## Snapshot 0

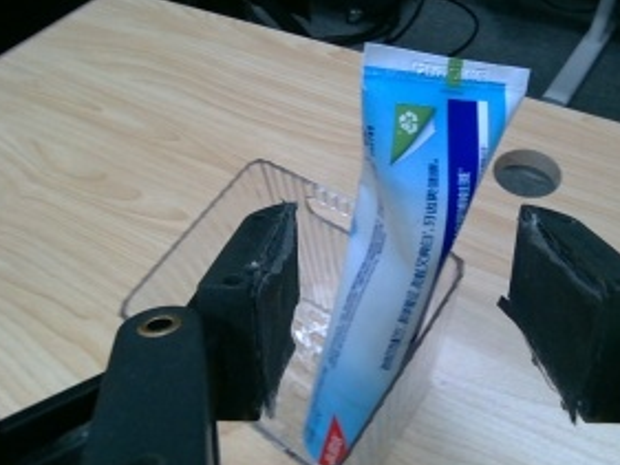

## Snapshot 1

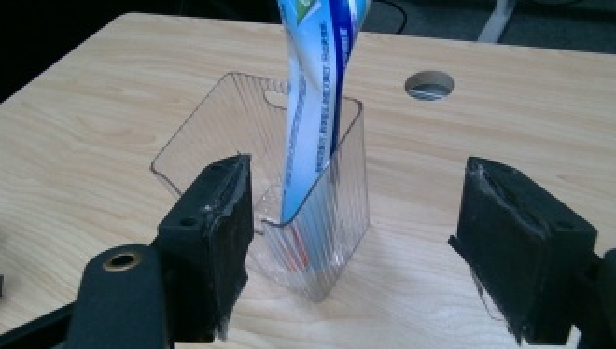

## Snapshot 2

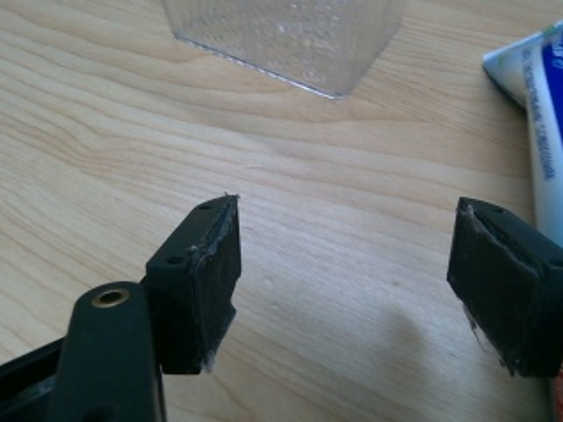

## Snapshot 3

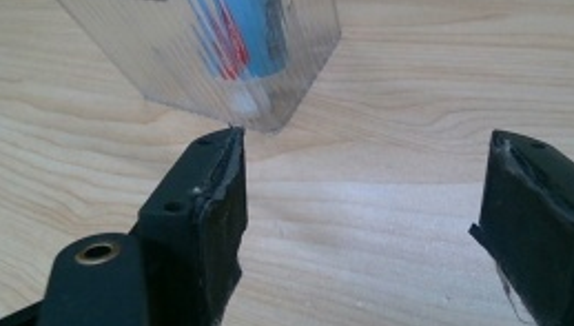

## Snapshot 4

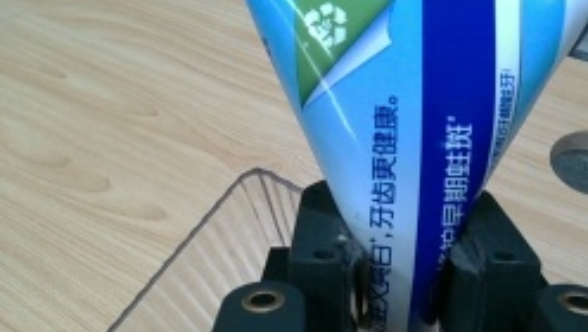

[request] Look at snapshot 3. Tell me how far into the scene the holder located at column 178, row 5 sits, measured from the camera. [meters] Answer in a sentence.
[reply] I'd estimate 0.184 m.
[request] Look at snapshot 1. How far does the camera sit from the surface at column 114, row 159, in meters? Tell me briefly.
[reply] Roughly 0.438 m from the viewpoint.
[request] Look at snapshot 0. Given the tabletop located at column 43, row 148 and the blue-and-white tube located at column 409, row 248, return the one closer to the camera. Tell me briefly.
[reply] Should be the blue-and-white tube.
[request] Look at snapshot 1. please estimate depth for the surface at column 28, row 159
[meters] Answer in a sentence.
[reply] Its depth is about 0.472 m.
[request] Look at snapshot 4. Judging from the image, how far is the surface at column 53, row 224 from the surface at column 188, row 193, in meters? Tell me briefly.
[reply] Roughly 0.084 m in a straight line.
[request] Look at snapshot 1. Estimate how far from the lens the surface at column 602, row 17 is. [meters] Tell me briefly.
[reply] Around 1.418 m.
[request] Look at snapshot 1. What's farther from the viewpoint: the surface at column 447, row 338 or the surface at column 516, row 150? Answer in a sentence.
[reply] The surface at column 516, row 150 is the more distant one.
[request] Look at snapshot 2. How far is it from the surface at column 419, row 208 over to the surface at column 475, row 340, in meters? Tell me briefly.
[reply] approx 0.050 m
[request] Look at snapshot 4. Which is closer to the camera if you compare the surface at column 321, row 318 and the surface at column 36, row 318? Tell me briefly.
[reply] The surface at column 321, row 318, it seems.
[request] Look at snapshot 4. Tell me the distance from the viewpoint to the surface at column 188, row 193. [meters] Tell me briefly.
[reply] Roughly 0.325 m.
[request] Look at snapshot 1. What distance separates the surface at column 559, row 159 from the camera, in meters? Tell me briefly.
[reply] 0.318 m, roughly.
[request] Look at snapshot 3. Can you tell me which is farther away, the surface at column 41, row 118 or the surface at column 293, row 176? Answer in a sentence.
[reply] The surface at column 41, row 118 is deeper.
